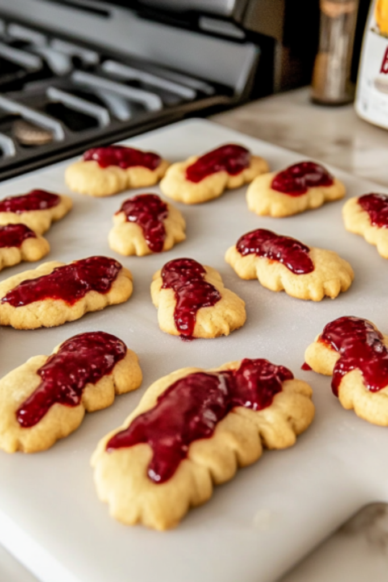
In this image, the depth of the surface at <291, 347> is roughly 0.439 metres.
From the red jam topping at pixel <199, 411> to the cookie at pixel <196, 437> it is 0.011 metres.
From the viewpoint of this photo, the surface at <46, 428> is 0.387 metres away.
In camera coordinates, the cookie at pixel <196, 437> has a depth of 0.371 metres.
